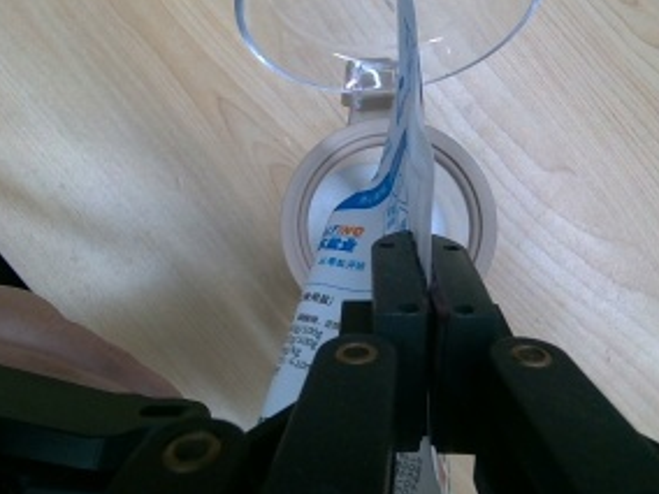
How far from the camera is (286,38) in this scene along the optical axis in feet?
0.92

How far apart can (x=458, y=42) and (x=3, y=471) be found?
27.3 centimetres

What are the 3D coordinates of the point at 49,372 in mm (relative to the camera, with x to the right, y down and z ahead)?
(-82, 37, 155)

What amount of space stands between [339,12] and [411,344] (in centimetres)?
24.7

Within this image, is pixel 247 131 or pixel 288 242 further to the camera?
pixel 247 131

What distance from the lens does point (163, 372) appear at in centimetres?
27.1

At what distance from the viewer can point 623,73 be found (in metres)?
0.28

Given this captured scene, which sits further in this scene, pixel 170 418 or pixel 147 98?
pixel 147 98

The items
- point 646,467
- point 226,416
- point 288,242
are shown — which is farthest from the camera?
point 226,416

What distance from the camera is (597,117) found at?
277 mm

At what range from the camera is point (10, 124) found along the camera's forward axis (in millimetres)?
278

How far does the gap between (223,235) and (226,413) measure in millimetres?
94

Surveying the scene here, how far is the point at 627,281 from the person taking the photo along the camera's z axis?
272 millimetres

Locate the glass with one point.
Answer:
(393,24)

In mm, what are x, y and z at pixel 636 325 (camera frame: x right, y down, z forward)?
(175, 45, 271)

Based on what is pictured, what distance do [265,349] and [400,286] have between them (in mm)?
192

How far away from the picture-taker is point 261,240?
274 mm

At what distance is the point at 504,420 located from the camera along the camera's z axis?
2.62 inches
